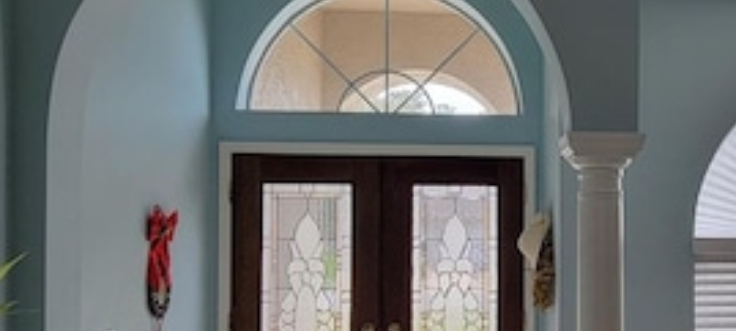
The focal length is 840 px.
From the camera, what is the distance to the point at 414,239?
4.60 meters

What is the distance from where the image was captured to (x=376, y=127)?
462 centimetres

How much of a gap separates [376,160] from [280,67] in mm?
717

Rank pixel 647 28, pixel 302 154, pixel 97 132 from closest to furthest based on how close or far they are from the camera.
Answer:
pixel 97 132, pixel 647 28, pixel 302 154

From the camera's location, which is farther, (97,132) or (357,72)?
(357,72)

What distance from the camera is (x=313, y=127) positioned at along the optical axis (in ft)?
15.2

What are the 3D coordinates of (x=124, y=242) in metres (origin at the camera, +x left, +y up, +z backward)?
(0.92, -0.31, -3.59)

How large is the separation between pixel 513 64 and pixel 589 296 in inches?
79.2

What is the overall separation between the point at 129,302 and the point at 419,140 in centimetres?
168

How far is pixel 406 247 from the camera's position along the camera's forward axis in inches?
181

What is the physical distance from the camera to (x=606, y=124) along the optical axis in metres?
2.73

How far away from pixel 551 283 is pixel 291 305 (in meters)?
1.44

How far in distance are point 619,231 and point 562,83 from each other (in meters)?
0.55

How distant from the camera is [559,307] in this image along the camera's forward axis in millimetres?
3763

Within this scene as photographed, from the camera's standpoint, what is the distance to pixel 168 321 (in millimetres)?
4100

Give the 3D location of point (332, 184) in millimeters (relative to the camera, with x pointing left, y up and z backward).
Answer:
(167, -107, -4660)

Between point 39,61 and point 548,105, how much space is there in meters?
2.31

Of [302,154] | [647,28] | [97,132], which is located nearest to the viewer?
[97,132]

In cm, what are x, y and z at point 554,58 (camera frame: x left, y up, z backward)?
(-63, 37, -280)

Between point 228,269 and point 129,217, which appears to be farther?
point 228,269

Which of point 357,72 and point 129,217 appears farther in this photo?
point 357,72

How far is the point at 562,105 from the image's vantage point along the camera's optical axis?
292 cm

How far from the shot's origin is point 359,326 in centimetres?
457
